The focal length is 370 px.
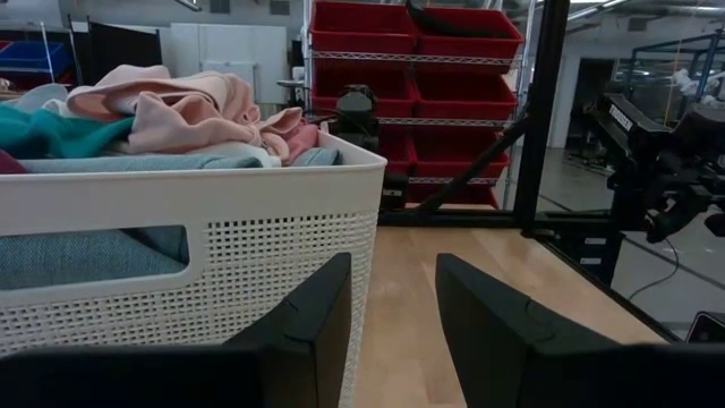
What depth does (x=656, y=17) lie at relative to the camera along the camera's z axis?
3.969 metres

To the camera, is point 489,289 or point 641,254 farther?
point 641,254

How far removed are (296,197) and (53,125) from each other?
0.491ft

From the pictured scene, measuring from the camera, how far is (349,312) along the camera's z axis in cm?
9.1

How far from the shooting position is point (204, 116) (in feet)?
0.804

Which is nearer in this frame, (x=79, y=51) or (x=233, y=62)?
(x=79, y=51)

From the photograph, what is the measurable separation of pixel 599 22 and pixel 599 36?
15.4 centimetres

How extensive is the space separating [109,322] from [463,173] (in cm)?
68.4

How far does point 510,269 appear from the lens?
22.83 inches

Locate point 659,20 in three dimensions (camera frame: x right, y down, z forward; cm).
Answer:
(321.1, -203.5, 395.8)

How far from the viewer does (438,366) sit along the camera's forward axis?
35.7 centimetres

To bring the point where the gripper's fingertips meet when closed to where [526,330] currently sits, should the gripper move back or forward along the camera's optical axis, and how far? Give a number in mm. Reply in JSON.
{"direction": "back", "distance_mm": 46}

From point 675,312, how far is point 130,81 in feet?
8.329

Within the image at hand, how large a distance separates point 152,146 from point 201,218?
0.282 feet

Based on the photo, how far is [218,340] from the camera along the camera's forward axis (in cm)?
19.9

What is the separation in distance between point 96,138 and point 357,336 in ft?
0.672

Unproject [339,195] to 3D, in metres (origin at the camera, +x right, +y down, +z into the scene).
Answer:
(-0.014, -0.007, 0.196)

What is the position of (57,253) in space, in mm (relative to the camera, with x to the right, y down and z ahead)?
(-143, 21, 168)

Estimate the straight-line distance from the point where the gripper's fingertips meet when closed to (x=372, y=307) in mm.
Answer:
364

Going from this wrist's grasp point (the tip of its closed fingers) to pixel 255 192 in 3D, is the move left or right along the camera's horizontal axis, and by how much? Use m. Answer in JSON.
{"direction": "left", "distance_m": 0.064}

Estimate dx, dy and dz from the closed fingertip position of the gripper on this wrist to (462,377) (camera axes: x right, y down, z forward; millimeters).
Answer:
(14, 22, -21)

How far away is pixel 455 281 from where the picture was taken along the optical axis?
91mm

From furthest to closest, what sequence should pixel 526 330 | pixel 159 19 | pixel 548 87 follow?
1. pixel 159 19
2. pixel 548 87
3. pixel 526 330

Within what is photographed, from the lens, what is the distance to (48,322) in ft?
0.558

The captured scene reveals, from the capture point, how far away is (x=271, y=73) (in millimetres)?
3500

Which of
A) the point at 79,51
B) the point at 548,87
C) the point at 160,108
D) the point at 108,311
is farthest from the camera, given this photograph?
the point at 79,51
